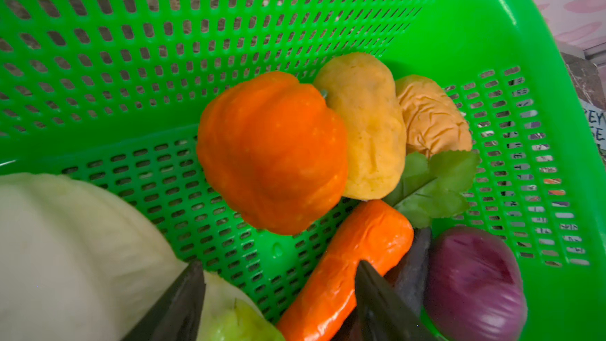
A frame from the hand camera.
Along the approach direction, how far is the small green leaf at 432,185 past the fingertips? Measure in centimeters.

7.2 cm

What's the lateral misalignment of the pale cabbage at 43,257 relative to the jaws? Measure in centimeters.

left by 7.7 cm

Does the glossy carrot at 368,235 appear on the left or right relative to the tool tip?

right

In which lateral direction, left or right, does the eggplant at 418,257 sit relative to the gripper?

right

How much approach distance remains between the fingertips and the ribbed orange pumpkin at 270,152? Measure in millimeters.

27 mm

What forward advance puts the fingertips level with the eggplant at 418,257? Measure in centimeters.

5.2 cm

